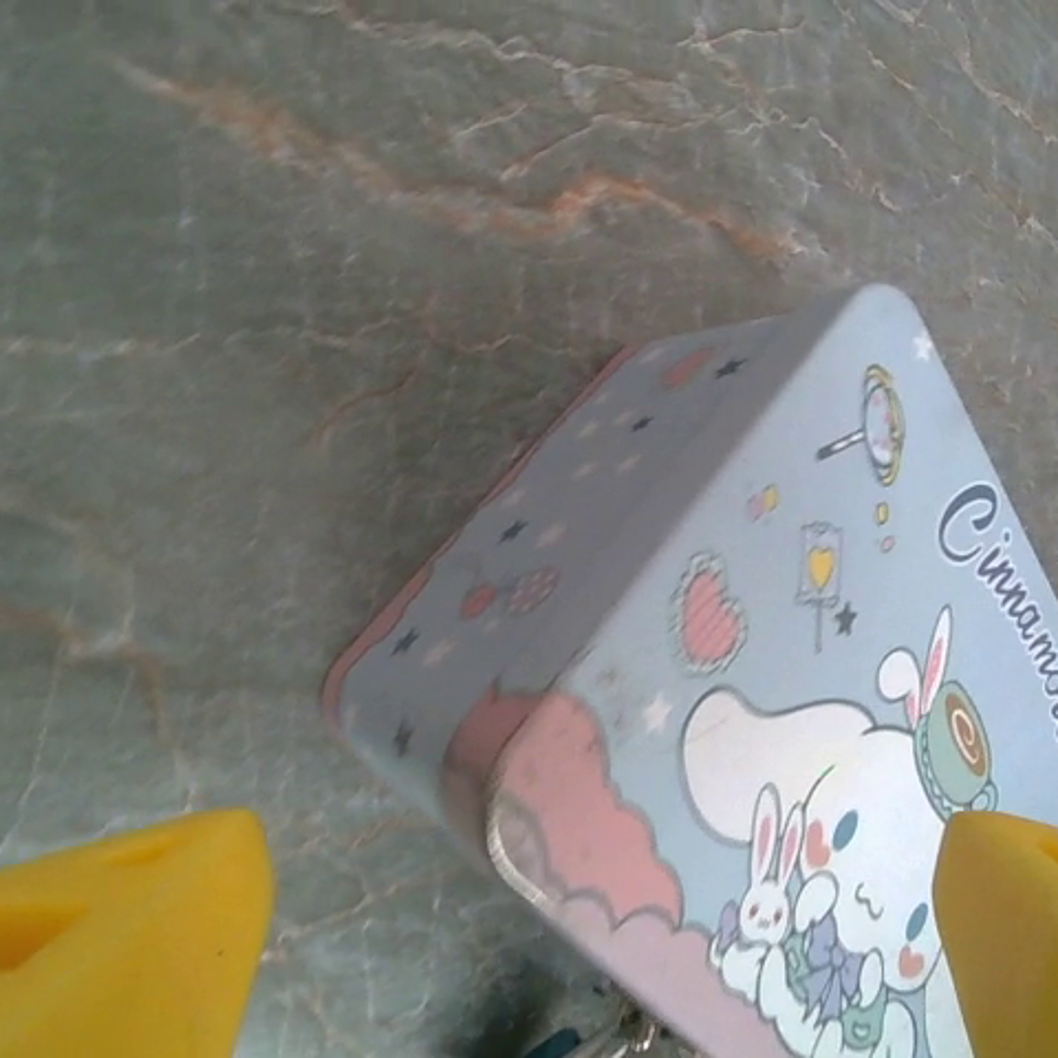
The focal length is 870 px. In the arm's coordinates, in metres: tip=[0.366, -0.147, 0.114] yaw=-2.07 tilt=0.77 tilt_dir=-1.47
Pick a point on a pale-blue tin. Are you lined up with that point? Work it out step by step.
Pale-blue tin: at (823, 640)
Going straight down, the gripper lands at: (451, 774)
Offset right in the picture ≈ 0.071 m
Offset up in the picture ≈ 0.011 m
Picture right, in the arm's axes = (cos(yaw), sin(yaw)) = (cos(-2.07), sin(-2.07)) = (-0.479, -0.878)
Picture up, in the arm's axes = (-sin(yaw), cos(yaw)) = (0.878, -0.479)
Move = offset right * picture right + offset up * picture up = 0.071 * (-0.479, -0.878) + 0.011 * (0.878, -0.479) = (-0.024, -0.068) m
New position = tip + move = (0.366, -0.147) + (-0.024, -0.068) = (0.342, -0.215) m
Length of the move = sqrt((-0.024)^2 + (-0.068)^2) = 0.072 m
Lined up (within 0.02 m)? 0.072 >= 0.02, so no
